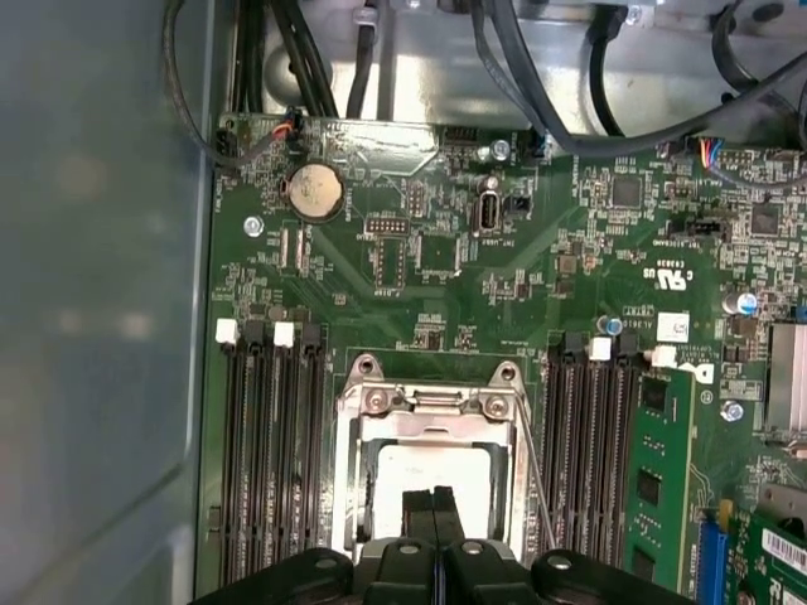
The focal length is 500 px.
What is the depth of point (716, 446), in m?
0.201
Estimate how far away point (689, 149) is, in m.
0.189
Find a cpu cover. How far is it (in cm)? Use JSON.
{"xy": [435, 403], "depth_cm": 19.1}
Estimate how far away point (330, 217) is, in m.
0.194
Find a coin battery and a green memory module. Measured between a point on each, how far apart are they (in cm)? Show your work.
Coin battery: pixel (313, 192), depth: about 18.9 cm
Green memory module: pixel (656, 468), depth: about 18.0 cm
Offset across the image: about 16.2 cm
Depth offset = 18.9 - 18.0 = 0.9 cm
Straight-line distance = sqrt(offset across the image^2 + depth offset^2) = sqrt(16.2^2 + 0.9^2) = 16.2 cm
